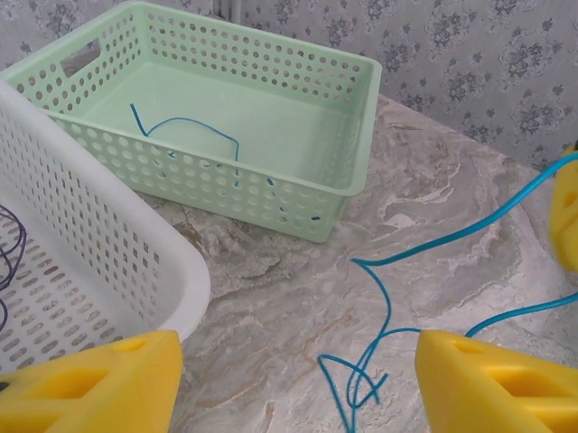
**Which is nearer the fingertip pads, the teal basket at 295,101 or the white basket at 107,272? Format: JSON**
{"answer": "white basket"}

